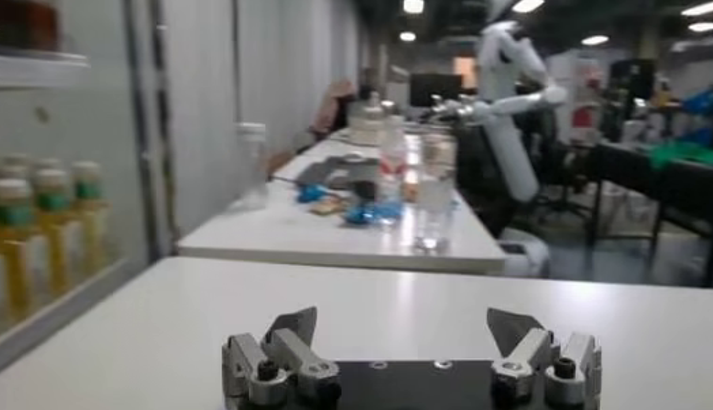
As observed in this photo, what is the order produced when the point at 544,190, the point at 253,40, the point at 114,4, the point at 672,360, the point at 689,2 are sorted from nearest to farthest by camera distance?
the point at 672,360 → the point at 114,4 → the point at 253,40 → the point at 544,190 → the point at 689,2

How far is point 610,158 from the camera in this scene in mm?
2835

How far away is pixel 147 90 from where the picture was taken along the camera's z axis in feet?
6.705

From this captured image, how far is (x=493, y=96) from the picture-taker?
227.3cm

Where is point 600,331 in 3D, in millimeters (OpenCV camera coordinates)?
(299, 154, 531)

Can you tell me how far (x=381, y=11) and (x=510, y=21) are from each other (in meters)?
4.483

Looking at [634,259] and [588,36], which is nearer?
[634,259]

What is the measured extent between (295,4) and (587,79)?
3224 mm

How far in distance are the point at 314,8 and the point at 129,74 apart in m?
3.619

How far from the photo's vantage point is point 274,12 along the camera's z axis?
383.8 centimetres

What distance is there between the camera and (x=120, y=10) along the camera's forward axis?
1.862 m

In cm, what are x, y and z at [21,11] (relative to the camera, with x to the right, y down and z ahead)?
(-49.3, -28.4, 68.0)

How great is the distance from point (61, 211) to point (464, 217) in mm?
784

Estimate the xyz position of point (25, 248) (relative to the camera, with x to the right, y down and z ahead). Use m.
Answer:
(-0.467, 0.061, 0.646)

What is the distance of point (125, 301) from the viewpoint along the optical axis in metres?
0.589

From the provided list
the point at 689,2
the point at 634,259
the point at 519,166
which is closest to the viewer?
the point at 519,166

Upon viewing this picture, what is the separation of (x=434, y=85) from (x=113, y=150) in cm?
359.4

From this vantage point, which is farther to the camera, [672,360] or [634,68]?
[634,68]

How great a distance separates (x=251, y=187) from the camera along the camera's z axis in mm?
1053

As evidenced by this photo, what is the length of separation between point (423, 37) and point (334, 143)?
438.2 cm

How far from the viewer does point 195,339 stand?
507mm

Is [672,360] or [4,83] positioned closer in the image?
[672,360]

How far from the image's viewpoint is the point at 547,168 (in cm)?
380.7
